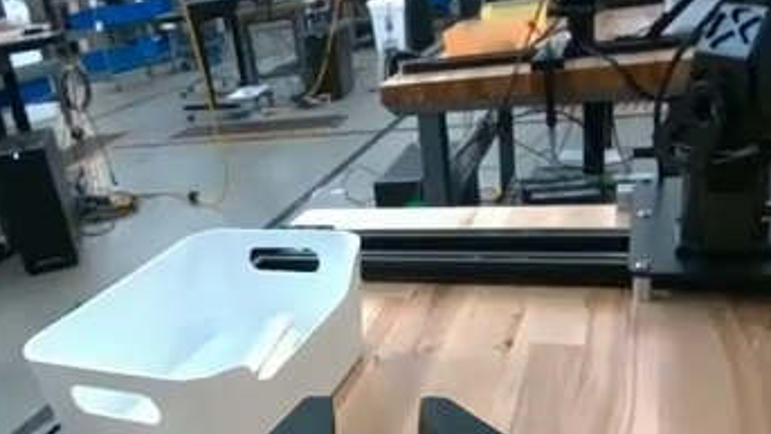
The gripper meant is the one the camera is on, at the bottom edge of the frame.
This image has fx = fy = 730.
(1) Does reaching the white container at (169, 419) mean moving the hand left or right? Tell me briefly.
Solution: Easy: left.
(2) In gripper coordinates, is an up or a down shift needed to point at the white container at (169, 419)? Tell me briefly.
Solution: It's down.
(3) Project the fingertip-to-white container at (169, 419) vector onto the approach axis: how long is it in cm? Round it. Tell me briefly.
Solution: Estimated 22 cm.
